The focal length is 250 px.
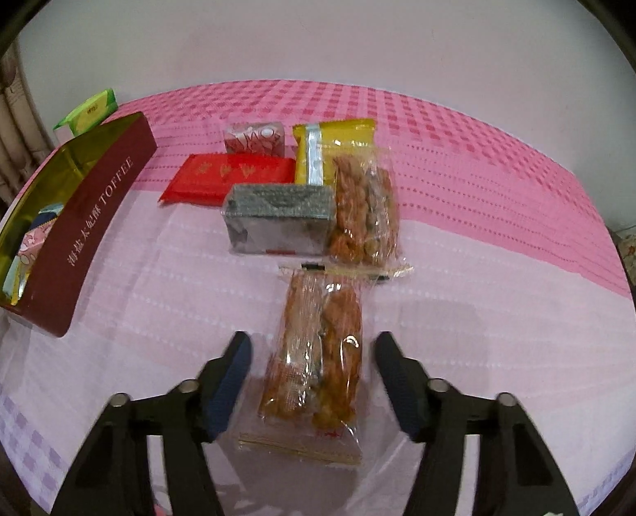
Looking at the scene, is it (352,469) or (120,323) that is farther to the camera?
(120,323)

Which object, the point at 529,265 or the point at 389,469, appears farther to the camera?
the point at 529,265

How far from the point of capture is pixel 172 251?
0.488ft

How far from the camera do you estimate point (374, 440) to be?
9.5 cm

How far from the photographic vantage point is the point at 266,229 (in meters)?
0.131

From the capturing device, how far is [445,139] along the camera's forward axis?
0.824 ft

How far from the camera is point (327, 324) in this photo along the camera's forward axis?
0.108m

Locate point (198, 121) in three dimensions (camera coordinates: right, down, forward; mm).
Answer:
(-147, -172, 255)

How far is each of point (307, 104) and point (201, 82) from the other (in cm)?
24.8

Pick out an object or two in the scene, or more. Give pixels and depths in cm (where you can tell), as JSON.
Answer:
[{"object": "pink-white cube", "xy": [255, 136], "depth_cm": 17.8}, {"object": "yellow packet", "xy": [335, 153]}, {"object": "red packet", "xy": [228, 173], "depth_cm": 17.4}, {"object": "grey box", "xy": [277, 222], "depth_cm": 12.8}]

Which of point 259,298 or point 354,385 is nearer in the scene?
point 354,385

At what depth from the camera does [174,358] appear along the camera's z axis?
0.111 metres

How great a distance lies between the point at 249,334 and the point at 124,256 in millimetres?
116

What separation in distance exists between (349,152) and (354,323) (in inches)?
4.81

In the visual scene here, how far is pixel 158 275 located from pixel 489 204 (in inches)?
10.78

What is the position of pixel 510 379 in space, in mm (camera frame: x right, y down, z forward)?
(121, 73, 109)

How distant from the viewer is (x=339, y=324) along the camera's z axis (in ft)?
0.358

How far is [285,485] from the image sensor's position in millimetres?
81
